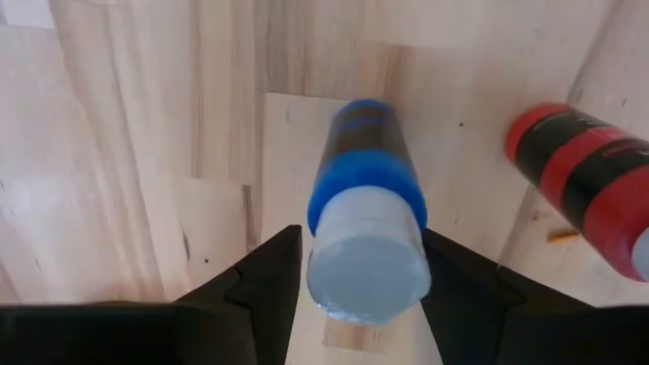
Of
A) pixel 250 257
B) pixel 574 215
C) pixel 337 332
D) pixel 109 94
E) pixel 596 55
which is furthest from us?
pixel 337 332

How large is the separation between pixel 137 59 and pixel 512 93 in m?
0.170

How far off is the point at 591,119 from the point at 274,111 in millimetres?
129

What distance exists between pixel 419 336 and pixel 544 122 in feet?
0.513

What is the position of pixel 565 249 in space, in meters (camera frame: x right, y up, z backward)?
(0.130, -0.035, -0.178)

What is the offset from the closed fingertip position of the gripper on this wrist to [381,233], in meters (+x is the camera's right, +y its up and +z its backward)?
(0.001, 0.009, 0.044)

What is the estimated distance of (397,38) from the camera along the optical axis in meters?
0.137

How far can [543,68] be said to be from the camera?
13.7cm

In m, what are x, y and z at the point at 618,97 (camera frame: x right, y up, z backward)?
(0.125, 0.038, -0.140)

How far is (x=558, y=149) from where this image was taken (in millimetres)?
117

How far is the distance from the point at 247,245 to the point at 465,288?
0.148 meters

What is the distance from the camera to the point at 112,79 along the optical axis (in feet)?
0.511

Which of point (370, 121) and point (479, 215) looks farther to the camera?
point (479, 215)

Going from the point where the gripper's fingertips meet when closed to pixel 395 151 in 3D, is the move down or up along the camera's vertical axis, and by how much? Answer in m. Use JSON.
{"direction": "up", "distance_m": 0.029}

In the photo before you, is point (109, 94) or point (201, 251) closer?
point (109, 94)

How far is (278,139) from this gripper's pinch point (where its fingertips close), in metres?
0.076

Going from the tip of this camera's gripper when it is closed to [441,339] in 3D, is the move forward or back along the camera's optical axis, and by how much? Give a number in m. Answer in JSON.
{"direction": "back", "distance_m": 0.026}

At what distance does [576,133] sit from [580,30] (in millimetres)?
47

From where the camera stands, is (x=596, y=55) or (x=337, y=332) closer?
(x=596, y=55)

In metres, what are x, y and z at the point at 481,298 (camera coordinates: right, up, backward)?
(0.030, -0.022, -0.065)

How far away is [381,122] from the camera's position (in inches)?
4.73

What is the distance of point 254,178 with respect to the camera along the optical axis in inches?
6.86

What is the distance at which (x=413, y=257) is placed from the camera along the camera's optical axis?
6.5 cm

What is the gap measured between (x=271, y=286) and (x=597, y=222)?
0.308ft

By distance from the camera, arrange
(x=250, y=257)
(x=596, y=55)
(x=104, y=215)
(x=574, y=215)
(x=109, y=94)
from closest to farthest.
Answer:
(x=250, y=257) → (x=574, y=215) → (x=596, y=55) → (x=109, y=94) → (x=104, y=215)

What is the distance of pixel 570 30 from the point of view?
130 mm

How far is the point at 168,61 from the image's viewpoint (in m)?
0.149
